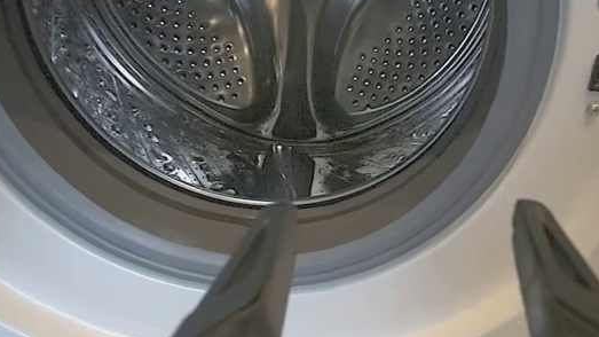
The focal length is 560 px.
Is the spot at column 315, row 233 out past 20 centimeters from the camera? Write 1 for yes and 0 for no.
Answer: 1
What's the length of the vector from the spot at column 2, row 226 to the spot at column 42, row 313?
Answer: 7.0 centimeters
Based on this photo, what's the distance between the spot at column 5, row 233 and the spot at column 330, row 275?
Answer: 20.1 centimeters
